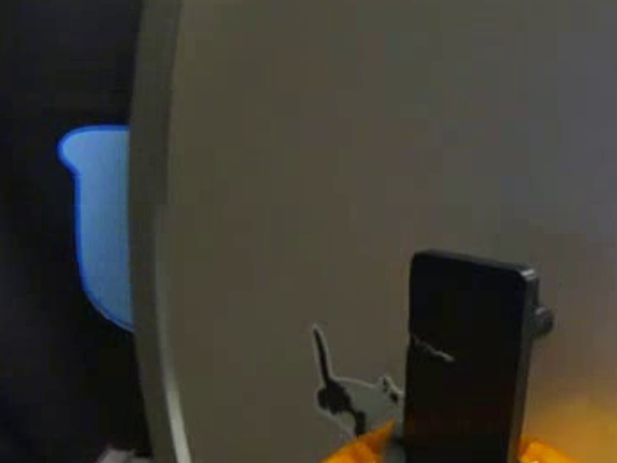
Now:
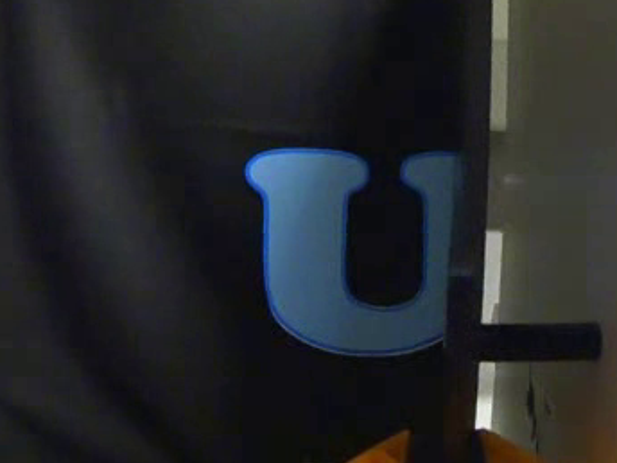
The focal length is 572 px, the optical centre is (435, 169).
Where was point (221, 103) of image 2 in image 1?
[39, 79]
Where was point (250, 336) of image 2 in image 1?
[66, 314]
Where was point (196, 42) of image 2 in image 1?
[21, 18]
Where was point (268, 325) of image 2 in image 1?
[82, 304]
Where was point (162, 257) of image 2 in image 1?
out of view
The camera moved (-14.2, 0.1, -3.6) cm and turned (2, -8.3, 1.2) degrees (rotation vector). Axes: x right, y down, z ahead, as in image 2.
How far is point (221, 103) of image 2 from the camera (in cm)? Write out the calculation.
In image 1: (39, 79)
Lens distortion: too large to triangulate
Estimated depth ≈ 72.7 cm
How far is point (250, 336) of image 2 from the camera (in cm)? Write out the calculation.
In image 1: (66, 314)
Lens distortion: too large to triangulate
Estimated depth ≈ 73.1 cm
